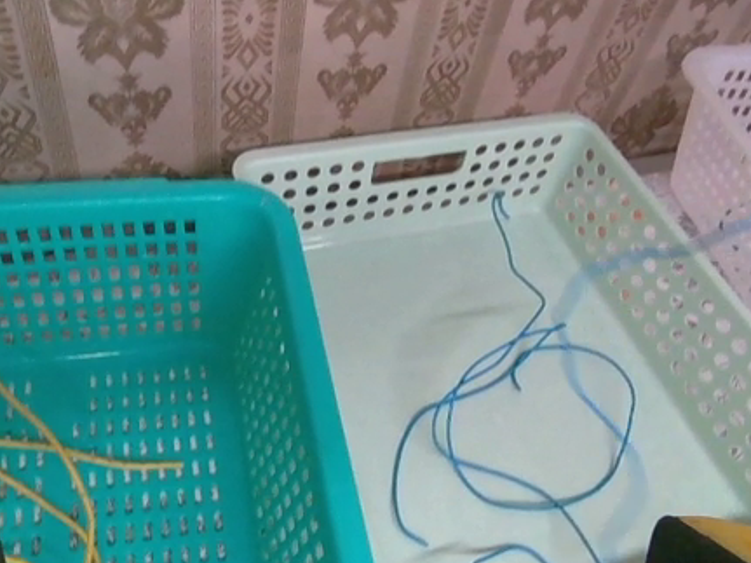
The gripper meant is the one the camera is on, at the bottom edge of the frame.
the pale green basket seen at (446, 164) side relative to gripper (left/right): Right.
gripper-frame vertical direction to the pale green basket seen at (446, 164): Down.
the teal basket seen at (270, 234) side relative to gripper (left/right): Left.
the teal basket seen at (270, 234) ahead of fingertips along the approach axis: 255 mm.
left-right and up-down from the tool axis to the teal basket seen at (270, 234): Left by 24 mm and down by 46 mm.
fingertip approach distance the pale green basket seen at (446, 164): 389 mm.
